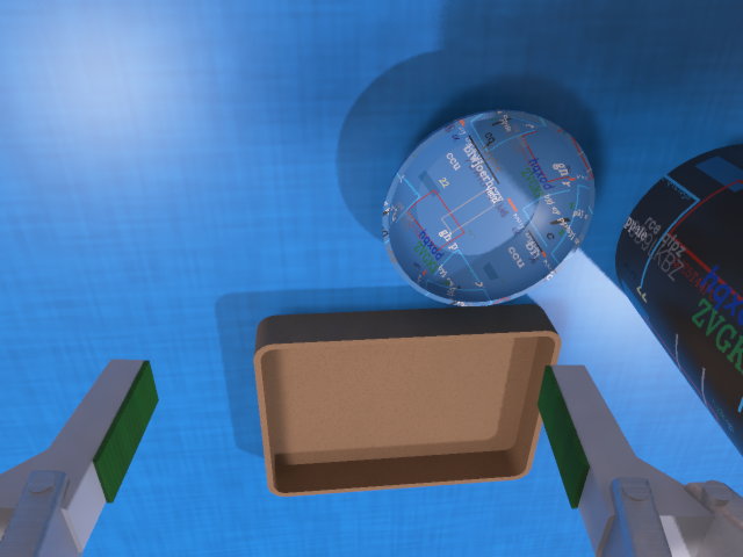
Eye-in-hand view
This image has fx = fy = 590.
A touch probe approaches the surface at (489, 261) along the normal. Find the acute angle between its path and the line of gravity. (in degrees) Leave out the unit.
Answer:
32
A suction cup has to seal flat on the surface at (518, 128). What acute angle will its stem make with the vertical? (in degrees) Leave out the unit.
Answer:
41
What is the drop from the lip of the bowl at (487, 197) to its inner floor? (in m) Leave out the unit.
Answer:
0.017
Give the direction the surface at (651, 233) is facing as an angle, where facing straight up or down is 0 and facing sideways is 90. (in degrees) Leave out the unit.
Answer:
87
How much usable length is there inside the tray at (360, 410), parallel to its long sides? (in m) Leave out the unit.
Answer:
0.140
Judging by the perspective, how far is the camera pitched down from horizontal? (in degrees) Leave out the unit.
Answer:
57
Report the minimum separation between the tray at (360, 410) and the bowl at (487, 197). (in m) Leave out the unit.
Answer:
0.016
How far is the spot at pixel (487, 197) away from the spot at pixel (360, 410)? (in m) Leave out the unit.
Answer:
0.136
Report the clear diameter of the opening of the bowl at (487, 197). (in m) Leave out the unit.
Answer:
0.084
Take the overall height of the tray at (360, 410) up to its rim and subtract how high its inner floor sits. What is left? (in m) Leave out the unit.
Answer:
0.019
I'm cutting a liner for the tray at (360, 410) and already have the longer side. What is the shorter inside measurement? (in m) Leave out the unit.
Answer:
0.100
